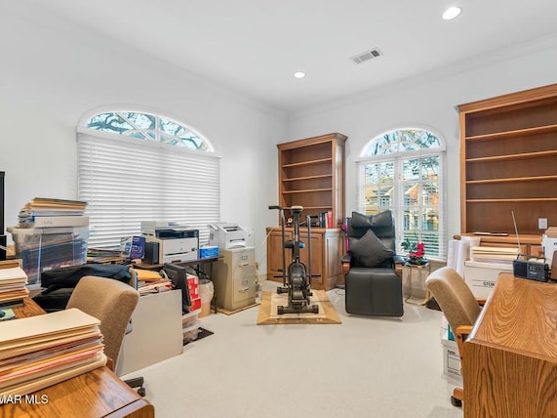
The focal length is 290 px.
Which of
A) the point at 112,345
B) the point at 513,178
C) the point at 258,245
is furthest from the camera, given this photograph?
the point at 258,245

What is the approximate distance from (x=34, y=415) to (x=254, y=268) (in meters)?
3.23

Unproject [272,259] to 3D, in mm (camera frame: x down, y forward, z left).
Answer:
(856, 4981, 92)

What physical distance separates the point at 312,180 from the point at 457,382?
145 inches

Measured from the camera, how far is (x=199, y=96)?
13.6 ft

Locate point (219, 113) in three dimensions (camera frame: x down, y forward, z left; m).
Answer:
(-1.43, 4.42, 0.87)

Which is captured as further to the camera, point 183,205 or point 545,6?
point 183,205

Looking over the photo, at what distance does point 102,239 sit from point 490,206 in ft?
15.0

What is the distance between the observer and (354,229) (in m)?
3.89

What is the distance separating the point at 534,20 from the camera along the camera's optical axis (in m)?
2.81

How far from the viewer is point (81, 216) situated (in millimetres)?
2545

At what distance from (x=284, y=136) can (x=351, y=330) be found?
374 cm

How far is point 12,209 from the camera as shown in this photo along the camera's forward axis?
2.72 metres

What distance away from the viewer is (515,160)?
3.33 m

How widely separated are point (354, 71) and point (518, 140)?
2.16 meters

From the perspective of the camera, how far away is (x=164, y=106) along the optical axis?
3775 millimetres

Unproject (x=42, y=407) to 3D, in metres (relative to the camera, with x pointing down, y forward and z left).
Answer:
(0.40, 0.62, 0.48)

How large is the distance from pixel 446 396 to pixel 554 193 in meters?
2.75

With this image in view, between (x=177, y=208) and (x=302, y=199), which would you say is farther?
(x=302, y=199)

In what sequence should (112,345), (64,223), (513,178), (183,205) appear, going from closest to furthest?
1. (112,345)
2. (64,223)
3. (513,178)
4. (183,205)

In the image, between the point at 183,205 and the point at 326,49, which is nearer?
the point at 326,49

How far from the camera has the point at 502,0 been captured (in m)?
2.54

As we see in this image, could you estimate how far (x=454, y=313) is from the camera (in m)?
1.37
